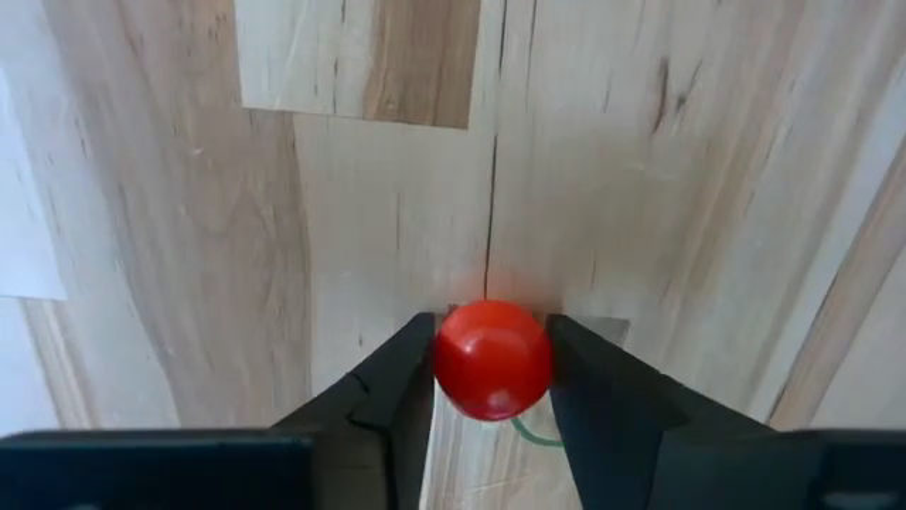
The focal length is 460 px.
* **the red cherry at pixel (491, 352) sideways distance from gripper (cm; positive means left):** 0.3
